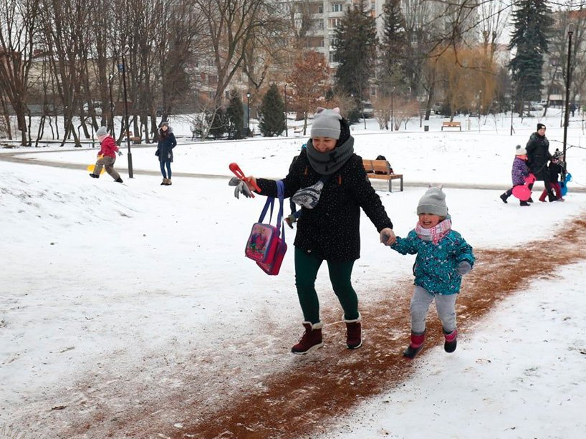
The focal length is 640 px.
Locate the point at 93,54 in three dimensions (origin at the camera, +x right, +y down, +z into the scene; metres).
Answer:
(-12.85, -10.66, 41.61)

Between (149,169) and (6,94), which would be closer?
(149,169)

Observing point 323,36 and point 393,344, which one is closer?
point 393,344

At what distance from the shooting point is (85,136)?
155 ft

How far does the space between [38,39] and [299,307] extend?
3901 cm

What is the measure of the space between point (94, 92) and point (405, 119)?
76.9 feet

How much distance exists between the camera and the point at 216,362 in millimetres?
4953

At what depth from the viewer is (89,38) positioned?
39.8m

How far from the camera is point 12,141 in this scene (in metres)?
41.6

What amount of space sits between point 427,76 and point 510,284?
47.8 metres

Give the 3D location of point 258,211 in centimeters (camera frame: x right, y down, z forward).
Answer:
(-70, -16, 1318)

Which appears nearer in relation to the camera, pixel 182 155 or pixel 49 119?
pixel 182 155

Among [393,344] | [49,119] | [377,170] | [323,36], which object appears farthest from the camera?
[323,36]

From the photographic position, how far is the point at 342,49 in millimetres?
56157

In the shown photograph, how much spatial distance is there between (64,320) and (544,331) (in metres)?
4.24

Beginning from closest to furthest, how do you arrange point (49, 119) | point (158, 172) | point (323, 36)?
point (158, 172)
point (49, 119)
point (323, 36)

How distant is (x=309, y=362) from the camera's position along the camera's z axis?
4917mm

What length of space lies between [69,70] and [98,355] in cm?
4129

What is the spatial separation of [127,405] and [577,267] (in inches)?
230

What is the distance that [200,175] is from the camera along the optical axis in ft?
67.6

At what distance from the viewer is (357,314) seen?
16.8ft

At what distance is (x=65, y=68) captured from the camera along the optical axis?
4191cm

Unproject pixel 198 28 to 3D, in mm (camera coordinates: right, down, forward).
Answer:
(-6062, -12231, 41187)
